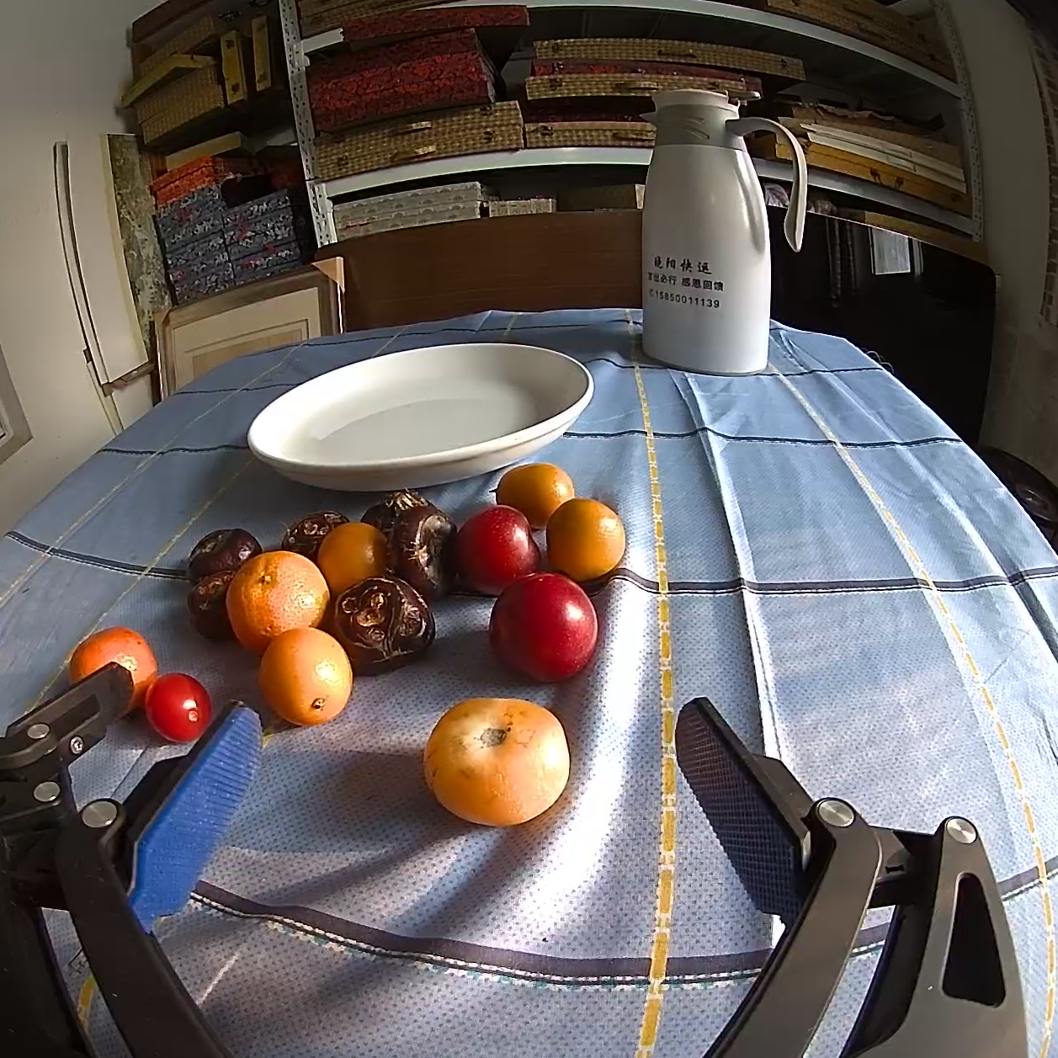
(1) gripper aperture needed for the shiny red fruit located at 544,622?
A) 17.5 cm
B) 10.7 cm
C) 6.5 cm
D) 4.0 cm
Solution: D) 4.0 cm
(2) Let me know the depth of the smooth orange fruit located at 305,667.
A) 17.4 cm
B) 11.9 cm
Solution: A) 17.4 cm
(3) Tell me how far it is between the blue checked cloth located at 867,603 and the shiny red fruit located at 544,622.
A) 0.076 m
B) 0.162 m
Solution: B) 0.162 m
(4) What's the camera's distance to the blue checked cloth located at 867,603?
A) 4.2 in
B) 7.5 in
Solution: B) 7.5 in
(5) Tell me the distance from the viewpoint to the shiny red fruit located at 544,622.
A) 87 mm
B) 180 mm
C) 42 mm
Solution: B) 180 mm
